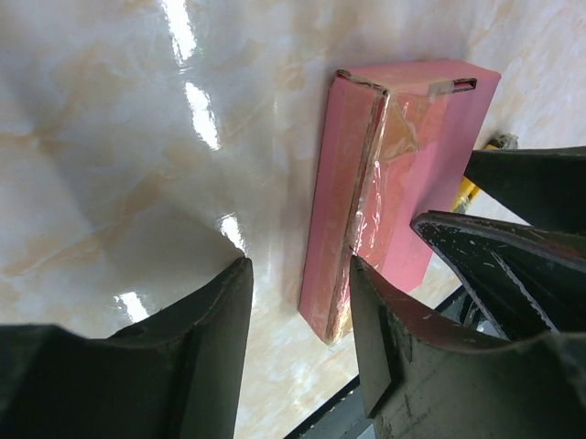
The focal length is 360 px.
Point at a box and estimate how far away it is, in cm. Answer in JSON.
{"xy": [404, 121], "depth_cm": 12.4}
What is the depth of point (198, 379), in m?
0.072
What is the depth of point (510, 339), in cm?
15.7
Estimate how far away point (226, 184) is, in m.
0.124
